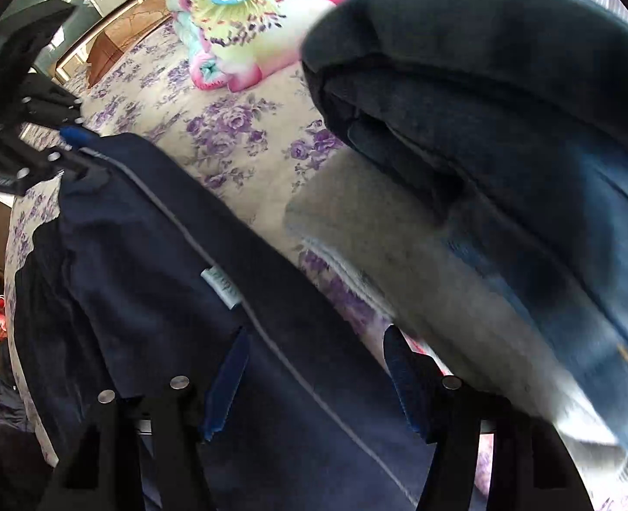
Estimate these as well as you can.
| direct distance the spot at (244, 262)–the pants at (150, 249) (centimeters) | 7 |
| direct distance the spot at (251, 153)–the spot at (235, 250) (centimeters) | 8 |
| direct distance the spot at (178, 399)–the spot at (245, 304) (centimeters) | 7 |
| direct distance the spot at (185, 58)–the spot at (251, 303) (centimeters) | 33 |
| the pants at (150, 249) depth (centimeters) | 15 |
